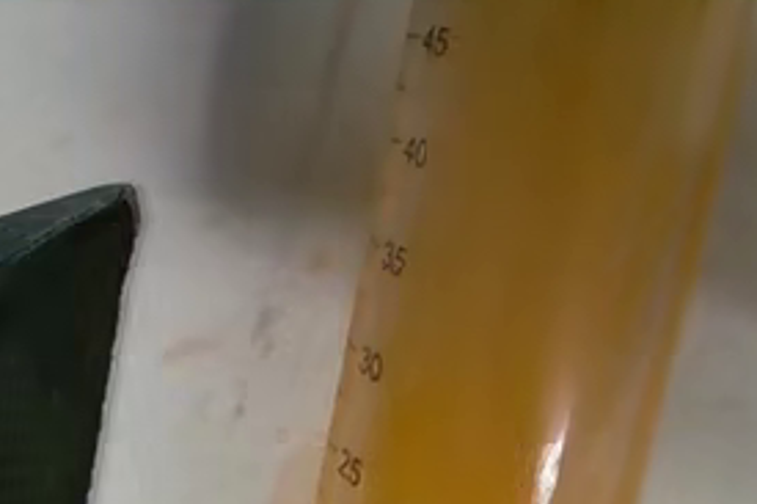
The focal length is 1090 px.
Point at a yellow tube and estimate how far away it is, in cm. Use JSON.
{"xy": [576, 50], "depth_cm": 8.4}
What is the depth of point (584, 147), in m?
0.09
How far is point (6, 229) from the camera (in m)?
0.08
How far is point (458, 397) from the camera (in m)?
0.09
